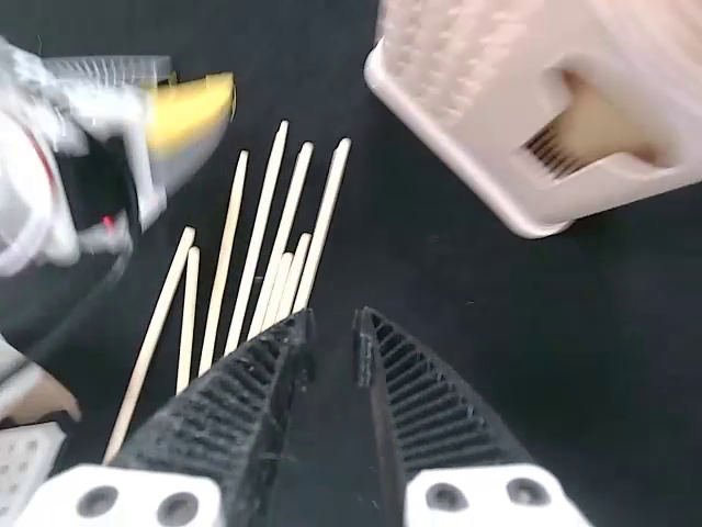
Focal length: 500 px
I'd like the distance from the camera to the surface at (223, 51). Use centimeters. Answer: 28.1
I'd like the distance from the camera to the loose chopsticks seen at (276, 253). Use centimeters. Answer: 27.1
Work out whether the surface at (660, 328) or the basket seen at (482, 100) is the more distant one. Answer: surface at (660, 328)
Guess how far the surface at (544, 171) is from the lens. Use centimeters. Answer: 22.8
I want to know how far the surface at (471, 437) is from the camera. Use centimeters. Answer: 9.0
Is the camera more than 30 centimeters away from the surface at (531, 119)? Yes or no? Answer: no
